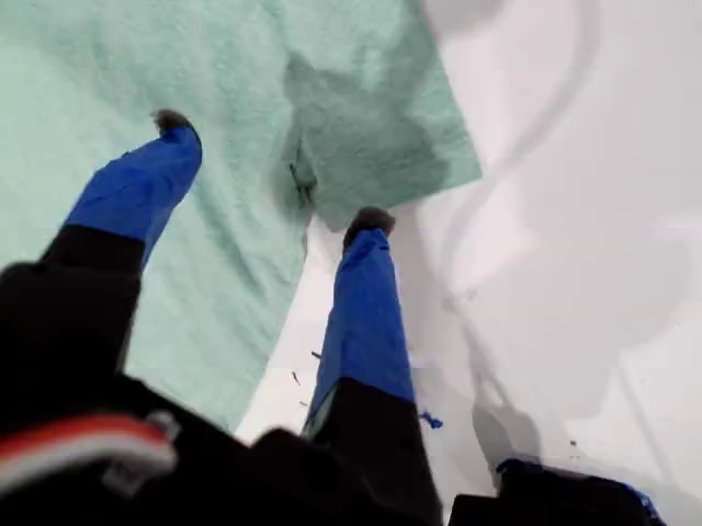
* **depth at the spot at pixel (638,143):** 23.4 cm.
* **nearest pick (the spot at pixel (478,22), the spot at pixel (188,208)):** The spot at pixel (478,22).
* **camera range to the spot at pixel (421,196):** 26.9 cm.
* **camera range to the spot at pixel (460,316):** 28.2 cm.
* **the spot at pixel (463,45) depth estimate:** 24.1 cm.
* **lens-to-spot at pixel (263,322) distance:** 31.4 cm.
* **straight-line distance the spot at pixel (478,22) to the spot at pixel (460,316):** 14.1 cm.
